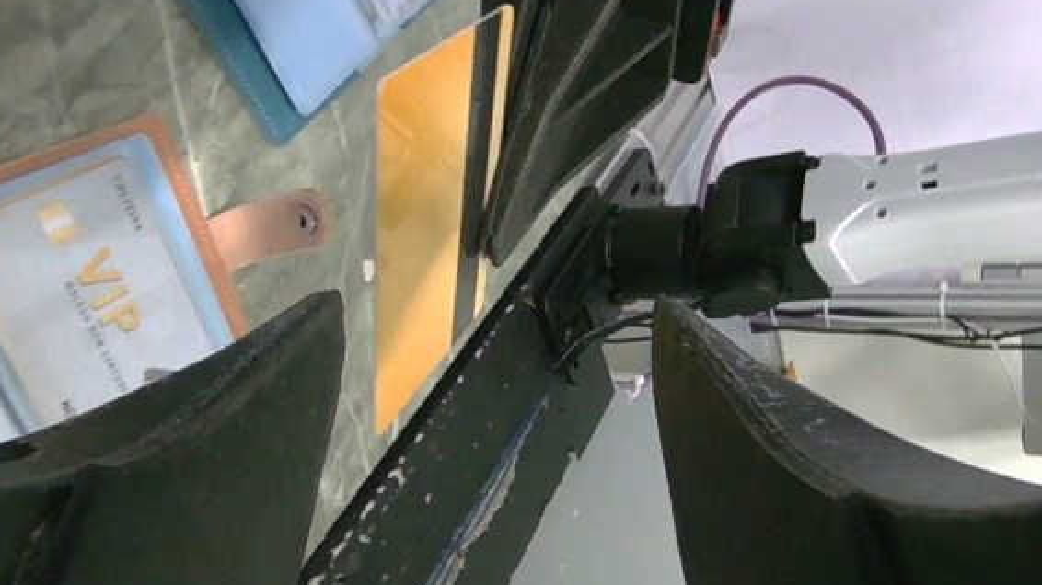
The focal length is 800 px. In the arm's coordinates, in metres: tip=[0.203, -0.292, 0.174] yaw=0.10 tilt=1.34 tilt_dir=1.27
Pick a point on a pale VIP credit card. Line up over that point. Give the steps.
Pale VIP credit card: pixel (61, 258)
Going straight down, the gripper lands at: (57, 335)
Gap right in the image ≈ -0.002 m
Gap up in the image ≈ 0.022 m
Image right, in the arm's axes = (cos(yaw), sin(yaw)) = (cos(0.10), sin(0.10)) = (0.995, 0.100)
Image up, in the arm's axes = (-sin(yaw), cos(yaw)) = (-0.100, 0.995)
Move = gap right × image right + gap up × image up = -0.002 × (0.995, 0.100) + 0.022 × (-0.100, 0.995) = (-0.004, 0.022) m
Target = tip + move = (0.203, -0.292) + (-0.004, 0.022) = (0.199, -0.270) m
Length of the move = √((-0.004)² + 0.022²) = 0.022 m
Already lined up (within 0.02 m)? 0.022 ≥ 0.02, so no
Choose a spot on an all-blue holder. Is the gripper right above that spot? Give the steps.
All-blue holder: pixel (299, 10)
Going straight down, the gripper lands at: (57, 335)
Gap right in the image ≈ 0.071 m
Gap up in the image ≈ 0.132 m
Image right, in the arm's axes = (cos(yaw), sin(yaw)) = (cos(0.10), sin(0.10)) = (0.995, 0.100)
Image up, in the arm's axes = (-sin(yaw), cos(yaw)) = (-0.100, 0.995)
Move = gap right × image right + gap up × image up = 0.071 × (0.995, 0.100) + 0.132 × (-0.100, 0.995) = (0.057, 0.138) m
Target = tip + move = (0.203, -0.292) + (0.057, 0.138) = (0.260, -0.154) m
Length of the move = √(0.057² + 0.138²) = 0.149 m
Lined up (within 0.02 m)? 0.149 ≥ 0.02, so no
